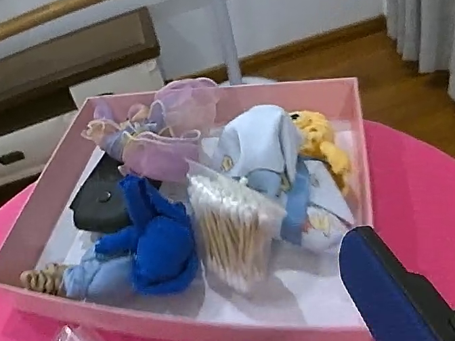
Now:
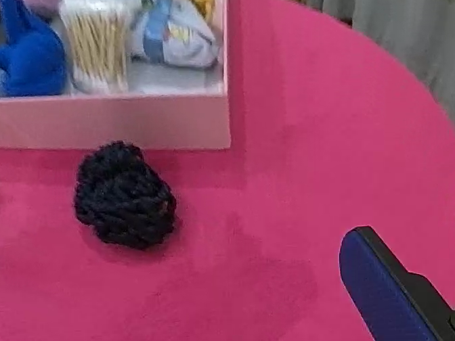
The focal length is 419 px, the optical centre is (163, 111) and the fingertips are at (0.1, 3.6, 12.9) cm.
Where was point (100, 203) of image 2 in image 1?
out of view
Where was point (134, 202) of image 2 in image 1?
out of view
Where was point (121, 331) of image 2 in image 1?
out of view
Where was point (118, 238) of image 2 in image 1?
out of view
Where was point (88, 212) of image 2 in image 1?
out of view
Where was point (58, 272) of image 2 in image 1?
out of view
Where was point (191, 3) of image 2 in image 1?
[329, 174]
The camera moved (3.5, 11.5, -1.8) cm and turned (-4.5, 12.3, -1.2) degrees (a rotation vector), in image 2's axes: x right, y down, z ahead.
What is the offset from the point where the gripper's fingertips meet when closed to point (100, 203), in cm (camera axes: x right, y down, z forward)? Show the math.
Match in image 1: out of view, so can't triangulate
Estimated depth ≈ 22.2 cm
Right of the camera = (x - centre x) * depth / focal length = (100 - 163) * 22.2 / 419 = -3.3 cm
Down from the camera = (y - centre y) * depth / focal length = (203 - 111) * 22.2 / 419 = 4.9 cm
Offset = (right, down, depth) - fingertips = (-3.3, 4.9, 22.2) - (0.1, 3.6, 12.9) = (-3.4, 1.3, 9.3) cm
Between the fingers? no
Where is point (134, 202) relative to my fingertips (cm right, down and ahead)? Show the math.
Match in image 1: out of view, so can't triangulate
Estimated depth ≈ 21.9 cm
Right of the camera = (x - centre x) * depth / focal length = (134 - 163) * 21.9 / 419 = -1.5 cm
Down from the camera = (y - centre y) * depth / focal length = (202 - 111) * 21.9 / 419 = 4.8 cm
Offset = (right, down, depth) - fingertips = (-1.5, 4.8, 21.9) - (0.1, 3.6, 12.9) = (-1.6, 1.2, 9.0) cm
Between the fingers? no
